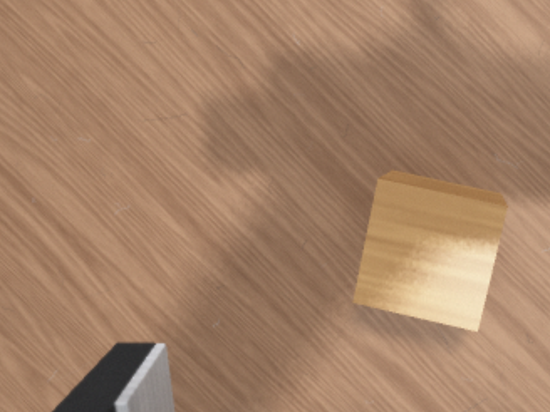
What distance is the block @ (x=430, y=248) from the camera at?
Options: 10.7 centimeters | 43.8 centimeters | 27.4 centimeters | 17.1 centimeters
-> 27.4 centimeters
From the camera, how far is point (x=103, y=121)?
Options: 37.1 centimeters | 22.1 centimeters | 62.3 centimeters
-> 37.1 centimeters
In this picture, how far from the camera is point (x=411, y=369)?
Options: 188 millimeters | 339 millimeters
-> 339 millimeters
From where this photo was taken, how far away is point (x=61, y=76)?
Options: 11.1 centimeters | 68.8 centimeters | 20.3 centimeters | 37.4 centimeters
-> 37.4 centimeters
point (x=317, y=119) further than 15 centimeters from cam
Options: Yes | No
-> Yes
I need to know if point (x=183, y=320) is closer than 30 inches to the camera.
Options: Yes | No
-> Yes
